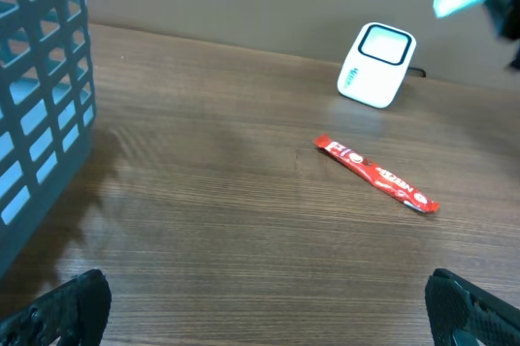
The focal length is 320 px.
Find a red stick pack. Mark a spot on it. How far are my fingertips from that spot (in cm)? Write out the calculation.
Where the fingertips would meet: pixel (269, 286), depth ~ 9.5 cm
Red stick pack: pixel (379, 177), depth ~ 35.8 cm
Ahead = object depth - fingertip depth = 35.8 - 9.5 = 26.3 cm
Right of the fingertips ~ 12.3 cm
Down from the fingertips ~ -3.1 cm
Distance = sqrt(ahead**2 + right**2 + down**2) = sqrt(26.3**2 + 12.3**2 + (-3.1)**2) = 29.2 cm
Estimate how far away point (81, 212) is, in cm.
26.8
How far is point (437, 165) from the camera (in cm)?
41.1
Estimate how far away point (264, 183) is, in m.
0.331
